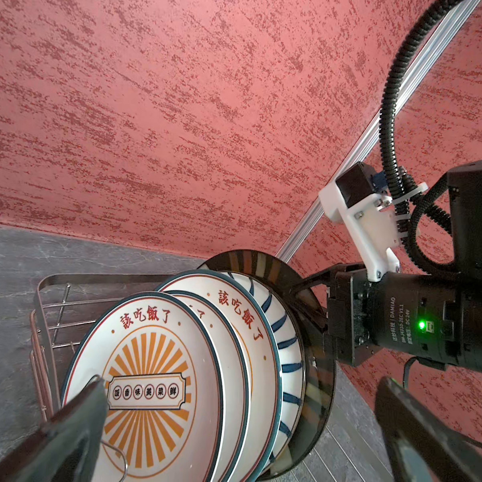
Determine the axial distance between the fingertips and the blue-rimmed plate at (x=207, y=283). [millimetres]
Something like 183mm.
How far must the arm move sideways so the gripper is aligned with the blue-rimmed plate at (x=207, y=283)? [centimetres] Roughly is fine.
3cm left, roughly.
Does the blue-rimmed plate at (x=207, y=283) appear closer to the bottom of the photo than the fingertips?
No.
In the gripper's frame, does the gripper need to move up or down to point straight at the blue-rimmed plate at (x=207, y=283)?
The gripper should go down.
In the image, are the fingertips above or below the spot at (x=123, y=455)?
The fingertips appear above the spot at (x=123, y=455) in the image.
